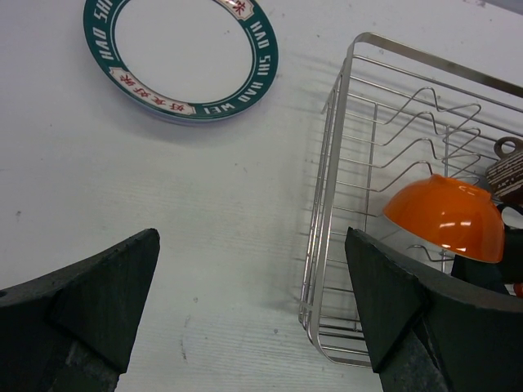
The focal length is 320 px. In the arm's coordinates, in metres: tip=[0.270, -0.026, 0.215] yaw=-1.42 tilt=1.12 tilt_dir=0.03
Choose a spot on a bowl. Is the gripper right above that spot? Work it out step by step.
Bowl: pixel (445, 215)
Going straight down, the gripper lands at: (212, 270)
Gap right in the picture: about 0.202 m
Gap up in the picture: about 0.045 m
Picture right, in the arm's axes = (cos(yaw), sin(yaw)) = (cos(-1.42), sin(-1.42)) = (0.150, -0.989)
Picture up, in the arm's axes = (-sin(yaw), cos(yaw)) = (0.989, 0.150)
Move = gap right * picture right + gap up * picture up = 0.202 * (0.150, -0.989) + 0.045 * (0.989, 0.150) = (0.075, -0.193) m
New position = tip + move = (0.270, -0.026) + (0.075, -0.193) = (0.345, -0.219) m
Distance to move = sqrt(0.075^2 + (-0.193)^2) = 0.207 m
Lined up (within 0.02 m)? 0.207 >= 0.02, so no
